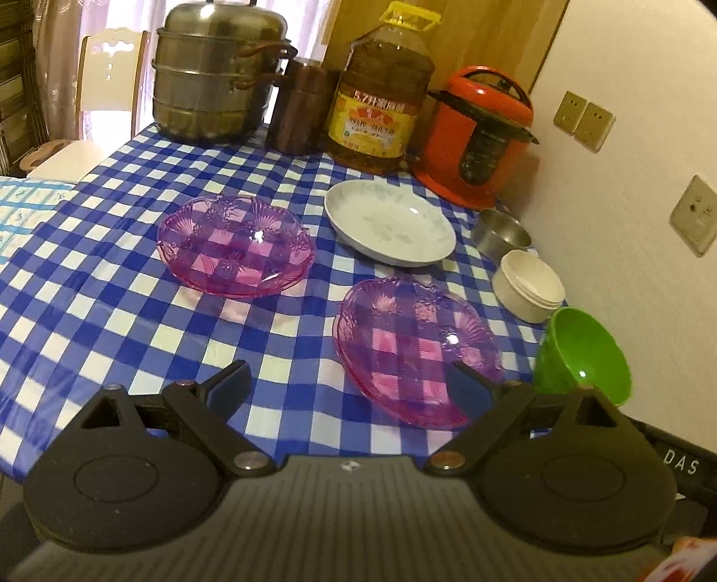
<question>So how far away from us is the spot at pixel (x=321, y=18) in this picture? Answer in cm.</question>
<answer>Maybe 58.3 centimetres.</answer>
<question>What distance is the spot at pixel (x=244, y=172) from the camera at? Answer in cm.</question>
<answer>It's about 54.1 centimetres away.</answer>
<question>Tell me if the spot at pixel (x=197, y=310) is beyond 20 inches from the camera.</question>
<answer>No.</answer>
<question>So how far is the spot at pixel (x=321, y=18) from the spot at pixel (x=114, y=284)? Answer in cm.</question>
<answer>Around 69.6 centimetres, point to point.</answer>
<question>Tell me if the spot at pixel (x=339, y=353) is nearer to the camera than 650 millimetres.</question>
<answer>Yes.</answer>
